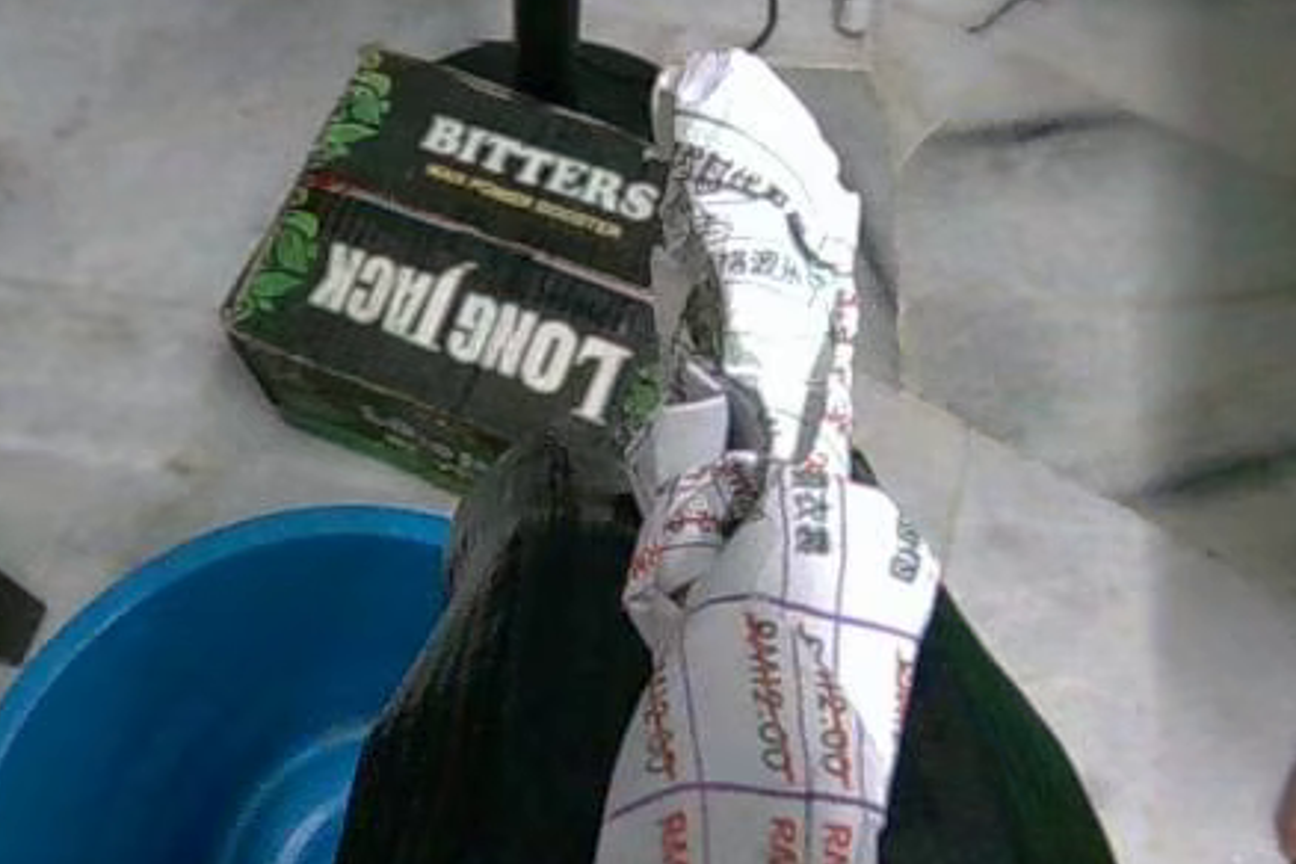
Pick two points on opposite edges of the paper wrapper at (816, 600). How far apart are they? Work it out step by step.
True size: about 1.6 cm
Edges: (630, 580), (927, 613)
Size in pixels = sqrt((927 - 630)^2 + (613 - 580)^2) = 299 px
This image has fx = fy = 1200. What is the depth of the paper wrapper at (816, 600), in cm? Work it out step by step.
Depth = focal length * true size / size in pixels = 1200 * 1.6 / 299 = 6.4 cm
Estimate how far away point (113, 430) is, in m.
0.72
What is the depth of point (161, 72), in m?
0.83
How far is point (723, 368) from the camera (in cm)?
6.8
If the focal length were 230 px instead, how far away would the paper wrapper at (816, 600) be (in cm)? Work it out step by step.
Depth = focal length * true size / size in pixels = 230 * 1.6 / 299 = 1.2 cm
